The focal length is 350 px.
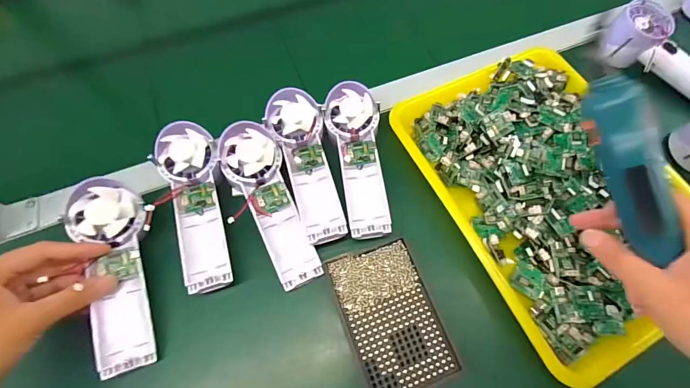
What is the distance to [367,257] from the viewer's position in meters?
0.359

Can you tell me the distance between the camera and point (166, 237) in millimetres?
364

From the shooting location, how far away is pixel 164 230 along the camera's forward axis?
1.199 feet

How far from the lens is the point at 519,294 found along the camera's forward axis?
0.340 m

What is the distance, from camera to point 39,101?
1.881 feet

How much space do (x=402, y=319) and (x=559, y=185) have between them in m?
0.213

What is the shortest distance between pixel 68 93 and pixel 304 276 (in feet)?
1.844

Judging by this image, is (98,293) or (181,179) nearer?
(98,293)

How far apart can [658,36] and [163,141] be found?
603 millimetres

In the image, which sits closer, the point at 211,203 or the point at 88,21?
the point at 211,203

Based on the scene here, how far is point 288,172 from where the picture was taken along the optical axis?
15.14 inches

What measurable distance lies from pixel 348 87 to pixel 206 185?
19.0 centimetres

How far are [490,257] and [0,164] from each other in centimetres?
62.0

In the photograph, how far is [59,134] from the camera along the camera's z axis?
1.985 ft

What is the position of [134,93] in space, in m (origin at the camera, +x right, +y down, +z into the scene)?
(-0.432, -0.208, 0.759)

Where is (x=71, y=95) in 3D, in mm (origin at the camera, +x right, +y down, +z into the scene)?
(-462, -169, 633)

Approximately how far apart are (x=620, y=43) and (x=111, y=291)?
64.2cm

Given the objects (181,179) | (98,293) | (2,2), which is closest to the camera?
(98,293)

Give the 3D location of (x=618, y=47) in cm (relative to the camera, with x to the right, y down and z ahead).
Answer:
(35.6, -19.0, 42.8)

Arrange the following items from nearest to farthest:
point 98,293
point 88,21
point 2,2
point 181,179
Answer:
point 98,293
point 181,179
point 2,2
point 88,21

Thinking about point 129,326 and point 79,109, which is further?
point 79,109

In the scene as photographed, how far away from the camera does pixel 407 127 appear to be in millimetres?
429

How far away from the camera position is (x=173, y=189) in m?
0.384
